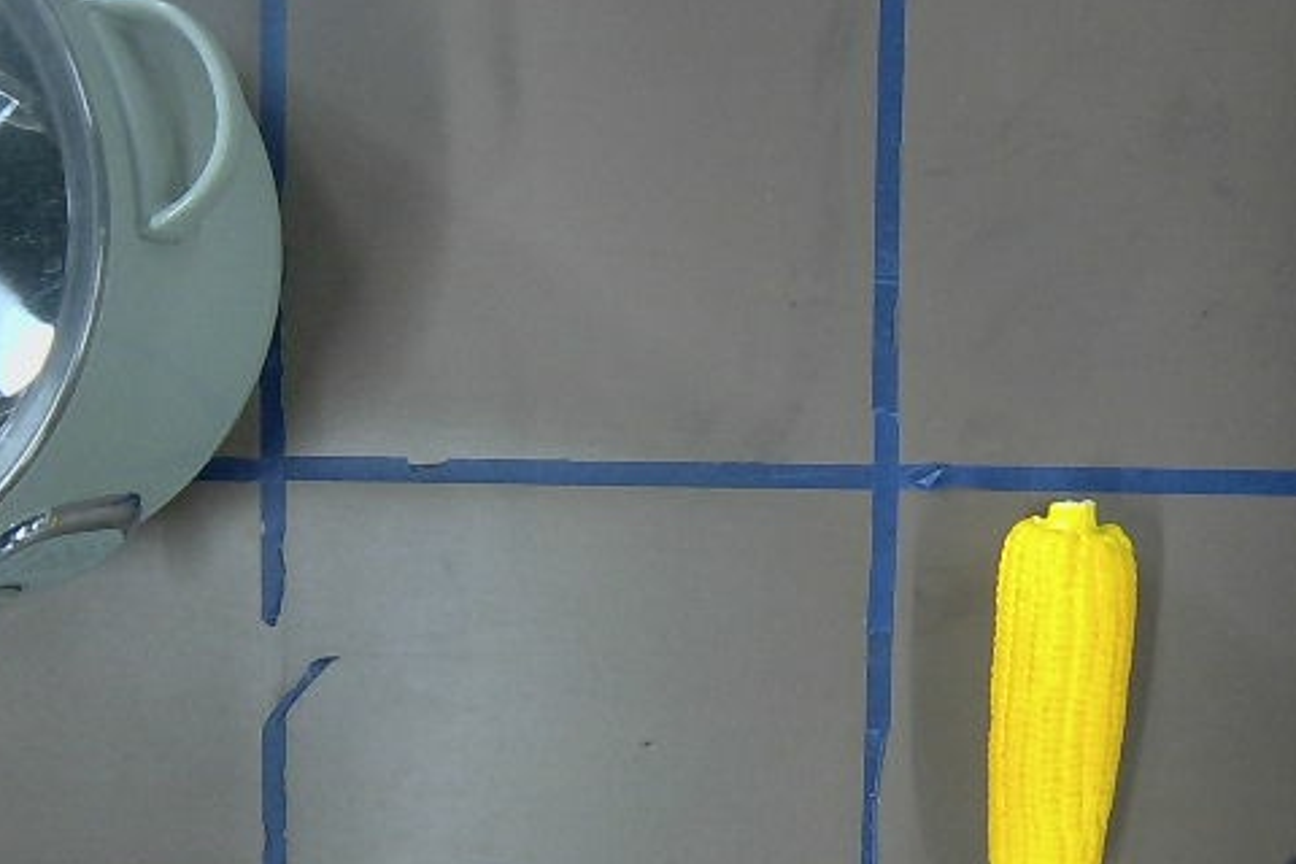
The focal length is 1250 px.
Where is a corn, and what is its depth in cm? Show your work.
Location: (1070, 573)
Opposite edges: (990, 742), (1119, 750)
Size in the image = √((1119 - 990)² + (750 - 742)²) = 129 px
Real size ≈ 4.7 cm
Depth = focal length × real size / size in the image = 1250 × 4.7 / 129 = 45.5 cm
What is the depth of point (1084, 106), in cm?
48.5
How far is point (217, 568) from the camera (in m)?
0.50
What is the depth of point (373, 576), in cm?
50.3
